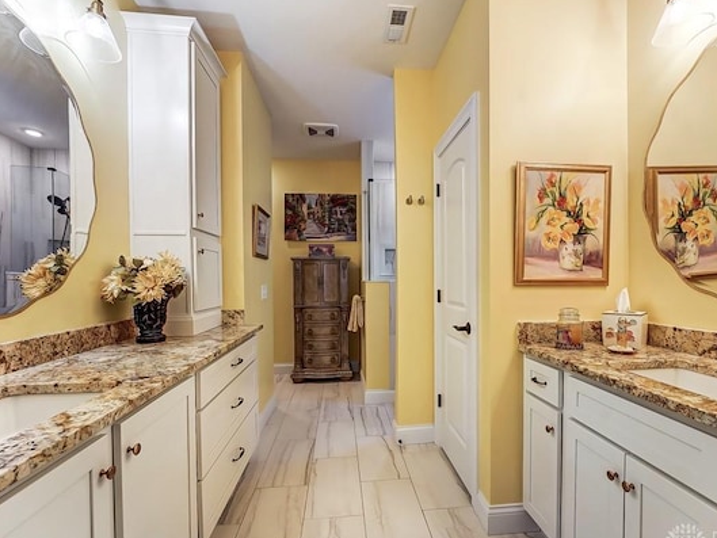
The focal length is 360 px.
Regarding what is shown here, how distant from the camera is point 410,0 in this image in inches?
78.9

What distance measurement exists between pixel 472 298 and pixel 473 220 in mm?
417

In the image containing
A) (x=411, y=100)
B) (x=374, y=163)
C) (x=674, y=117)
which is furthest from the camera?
(x=374, y=163)

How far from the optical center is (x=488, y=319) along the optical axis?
1.67 metres

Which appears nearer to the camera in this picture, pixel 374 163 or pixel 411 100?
pixel 411 100

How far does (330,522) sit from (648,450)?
4.89 feet

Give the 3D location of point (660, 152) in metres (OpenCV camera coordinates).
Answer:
(1.33, -0.51, 1.50)

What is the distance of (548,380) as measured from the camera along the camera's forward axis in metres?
1.45

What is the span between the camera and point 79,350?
158 cm

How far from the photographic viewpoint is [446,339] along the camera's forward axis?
92.9 inches

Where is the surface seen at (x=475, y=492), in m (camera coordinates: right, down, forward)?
(0.61, 1.16, 1.83)

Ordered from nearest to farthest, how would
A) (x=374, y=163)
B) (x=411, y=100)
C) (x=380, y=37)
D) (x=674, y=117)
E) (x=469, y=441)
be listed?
(x=674, y=117), (x=469, y=441), (x=380, y=37), (x=411, y=100), (x=374, y=163)

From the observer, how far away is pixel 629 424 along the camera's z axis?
3.41ft

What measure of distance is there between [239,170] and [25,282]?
1461 mm

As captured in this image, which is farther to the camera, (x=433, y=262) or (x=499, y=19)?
(x=433, y=262)

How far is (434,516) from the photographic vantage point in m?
1.82

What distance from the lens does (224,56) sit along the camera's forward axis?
2568 millimetres

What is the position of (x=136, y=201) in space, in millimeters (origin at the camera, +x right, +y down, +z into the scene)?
(-1177, -361, 2019)

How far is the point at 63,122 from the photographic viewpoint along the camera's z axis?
1.54 meters

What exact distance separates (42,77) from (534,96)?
2.05 metres

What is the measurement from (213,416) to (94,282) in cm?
82

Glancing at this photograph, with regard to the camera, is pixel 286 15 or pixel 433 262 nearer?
pixel 286 15

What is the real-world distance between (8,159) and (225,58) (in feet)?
5.55
